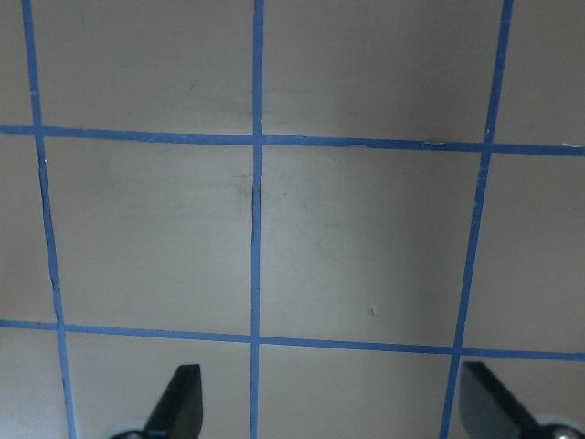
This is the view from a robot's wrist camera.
the depth at pixel [61, 214]? Round it. Reply in plain English.

In camera coordinates, pixel [61, 214] has a depth of 48 cm.

Is pixel [255, 43] nearer to the point the photo was taken from than pixel [260, 347]?

yes

How far into the scene is pixel [177, 60], counting from the camera? Round it. Reply in plain English.

The camera sees pixel [177, 60] at a depth of 43 cm.

Say which is nearer to the lens: pixel [123, 148] or pixel [248, 411]. Reply in plain English.

Of pixel [123, 148] and pixel [248, 411], the shallower in depth is pixel [123, 148].

what's the real distance pixel [123, 148] to pixel [255, 43]
Round it. Reply in plain English.

A straight line from pixel [123, 148] to pixel [255, 43] would be 18 cm long.

What's the camera's distance to pixel [120, 339]? Round it. Reply in plain English.

Pixel [120, 339] is at a depth of 52 cm.

